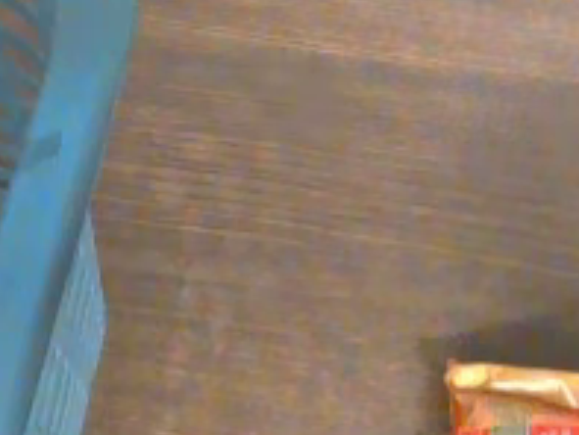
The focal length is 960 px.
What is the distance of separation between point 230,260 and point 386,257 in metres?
0.077

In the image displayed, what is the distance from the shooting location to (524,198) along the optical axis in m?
0.496

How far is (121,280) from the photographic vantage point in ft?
1.562

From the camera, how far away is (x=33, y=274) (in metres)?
0.183

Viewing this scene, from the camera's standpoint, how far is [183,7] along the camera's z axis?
0.530 metres

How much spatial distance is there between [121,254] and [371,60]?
0.167 m

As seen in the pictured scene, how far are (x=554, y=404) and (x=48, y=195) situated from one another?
30.3 cm

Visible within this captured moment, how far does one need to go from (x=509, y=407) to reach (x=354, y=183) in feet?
0.447

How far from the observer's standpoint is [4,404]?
174 mm

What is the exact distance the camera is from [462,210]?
49.4cm

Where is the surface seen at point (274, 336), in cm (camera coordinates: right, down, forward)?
(-0.8, 5.9, 46.9)

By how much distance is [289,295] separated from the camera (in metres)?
0.476

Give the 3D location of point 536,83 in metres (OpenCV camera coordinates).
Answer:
(0.124, -0.067, 0.518)

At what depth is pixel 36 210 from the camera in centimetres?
18.6

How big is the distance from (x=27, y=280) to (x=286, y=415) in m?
0.290

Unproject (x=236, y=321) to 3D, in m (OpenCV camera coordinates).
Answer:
(-0.027, 0.052, 0.470)

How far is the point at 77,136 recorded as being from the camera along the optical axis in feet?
0.626

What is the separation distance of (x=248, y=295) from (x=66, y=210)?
0.292m
